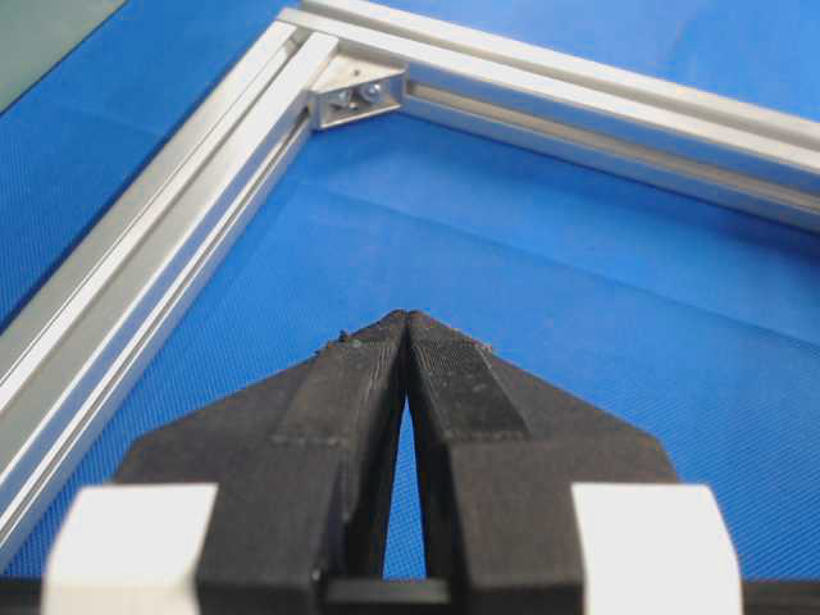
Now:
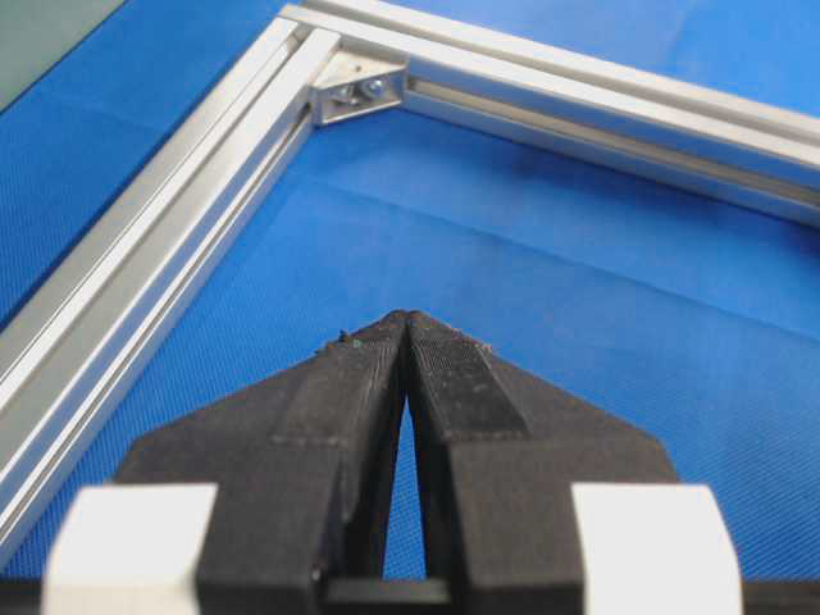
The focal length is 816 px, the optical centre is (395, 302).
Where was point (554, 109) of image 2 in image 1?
[555, 114]
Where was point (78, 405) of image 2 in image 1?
[74, 409]
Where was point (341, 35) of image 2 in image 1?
[340, 38]
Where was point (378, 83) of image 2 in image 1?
[377, 88]
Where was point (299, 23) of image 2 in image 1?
[297, 27]
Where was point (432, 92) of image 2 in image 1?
[432, 97]
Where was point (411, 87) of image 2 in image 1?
[411, 92]
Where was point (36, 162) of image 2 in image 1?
[34, 163]
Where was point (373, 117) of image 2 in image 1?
[373, 121]
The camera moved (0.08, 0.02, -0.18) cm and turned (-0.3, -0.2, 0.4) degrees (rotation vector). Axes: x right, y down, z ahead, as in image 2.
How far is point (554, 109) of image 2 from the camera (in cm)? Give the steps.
Same point in image 1: (555, 114)
Lens distortion: small
Corrected for the turn = (555, 114) rotated by (0.3, 0.2, -0.4) degrees = (557, 108)
Parallax in x = 557 - 554 = 3 px, too small to triangulate
Depth by eye ≈ 31.4 cm
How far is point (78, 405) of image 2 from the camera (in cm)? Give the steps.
Same point in image 1: (74, 409)
Lens distortion: small
Corrected for the turn = (74, 409) rotated by (0.3, 0.2, -0.4) degrees = (78, 407)
Parallax in y = 407 - 405 = 2 px, too small to triangulate
Depth by eye ≈ 23.2 cm
